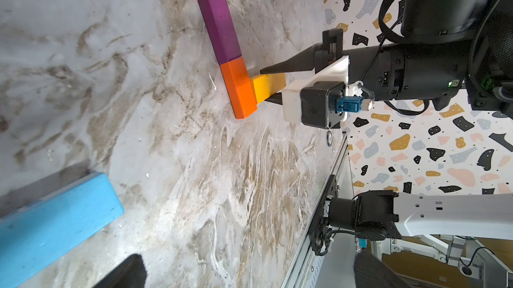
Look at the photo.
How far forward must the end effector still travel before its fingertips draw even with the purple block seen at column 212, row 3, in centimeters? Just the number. 18.1
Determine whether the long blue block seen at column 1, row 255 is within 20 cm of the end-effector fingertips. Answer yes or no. Yes
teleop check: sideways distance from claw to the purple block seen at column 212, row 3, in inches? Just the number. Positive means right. -1.4
